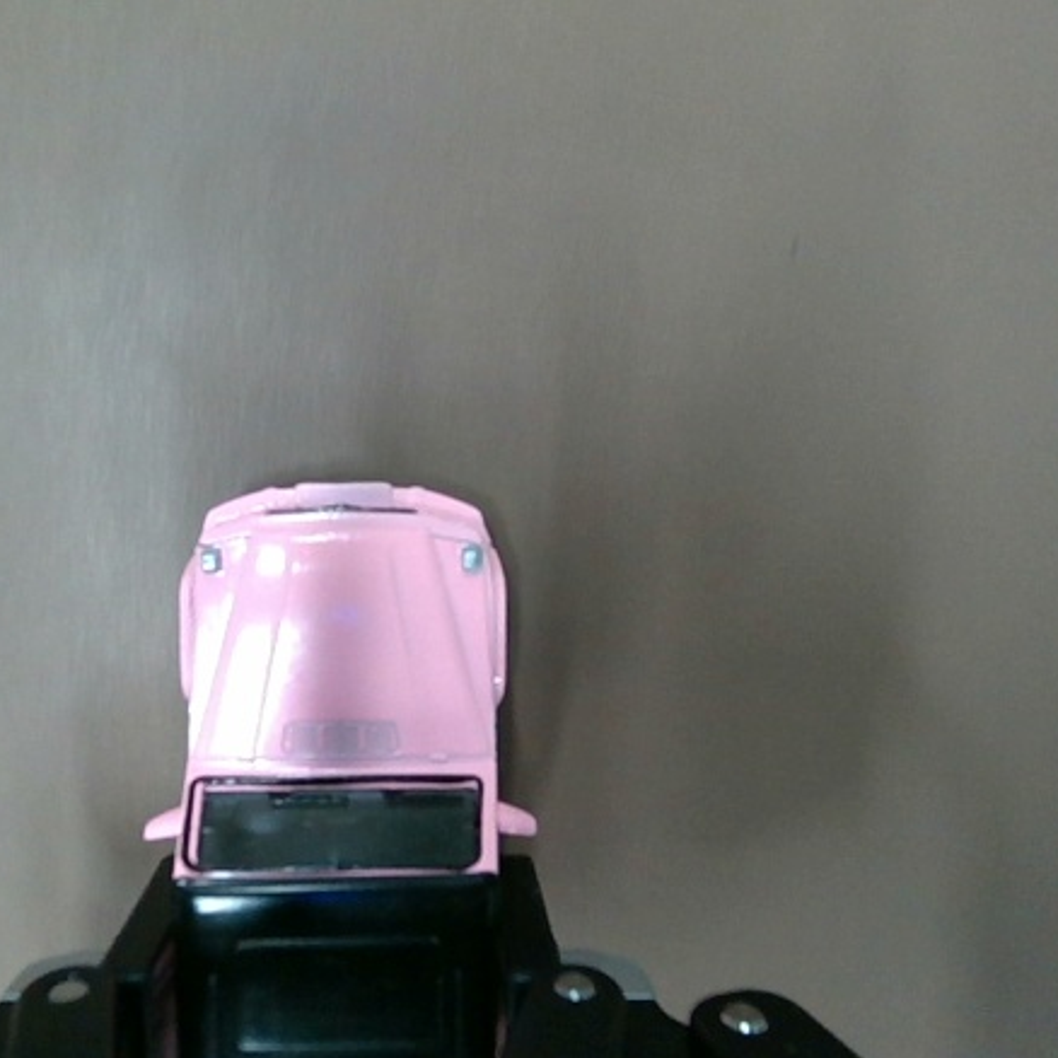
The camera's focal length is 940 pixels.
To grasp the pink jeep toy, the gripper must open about 47 millimetres.
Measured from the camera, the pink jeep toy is 131 millimetres away.
